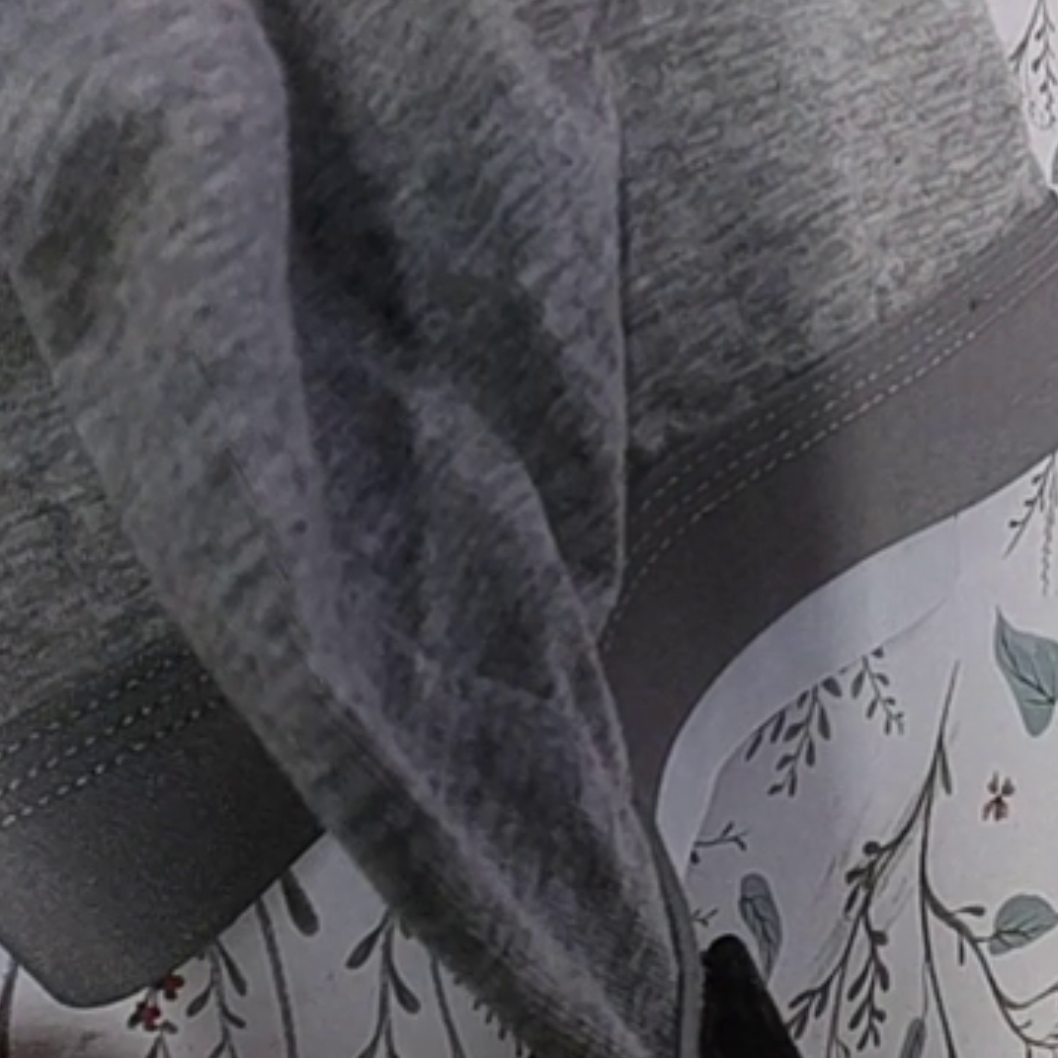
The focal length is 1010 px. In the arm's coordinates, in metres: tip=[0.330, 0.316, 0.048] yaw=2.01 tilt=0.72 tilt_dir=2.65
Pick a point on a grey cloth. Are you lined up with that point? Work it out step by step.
Grey cloth: pixel (487, 182)
Spot straight below the gripper: (489, 851)
Gap right in the image ≈ -0.018 m
Gap up in the image ≈ 0.076 m
Image right, in the arm's axes = (cos(yaw), sin(yaw)) = (cos(2.01), sin(2.01)) = (-0.425, 0.905)
Image up, in the arm's axes = (-sin(yaw), cos(yaw)) = (-0.905, -0.425)
Move = gap right · image right + gap up · image up = -0.018 · (-0.425, 0.905) + 0.076 · (-0.905, -0.425) = (-0.061, -0.049) m
New position = tip + move = (0.330, 0.316) + (-0.061, -0.049) = (0.269, 0.267) m
Distance to move = √((-0.061)² + (-0.049)²) = 0.078 m
Lined up (within 0.02 m)? 0.078 ≥ 0.02, so no
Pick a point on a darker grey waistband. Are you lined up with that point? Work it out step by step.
Darker grey waistband: pixel (970, 389)
Spot straight below the gripper: (489, 851)
Gap right in the image ≈ 0.049 m
Gap up in the image ≈ 0.059 m
Image right, in the arm's axes = (cos(yaw), sin(yaw)) = (cos(2.01), sin(2.01)) = (-0.425, 0.905)
Image up, in the arm's axes = (-sin(yaw), cos(yaw)) = (-0.905, -0.425)
Move = gap right · image right + gap up · image up = 0.049 · (-0.425, 0.905) + 0.059 · (-0.905, -0.425) = (-0.074, 0.019) m
New position = tip + move = (0.330, 0.316) + (-0.074, 0.019) = (0.256, 0.335) m
Distance to move = √((-0.074)² + 0.019²) = 0.076 m
Lined up (within 0.02 m)? 0.076 ≥ 0.02, so no
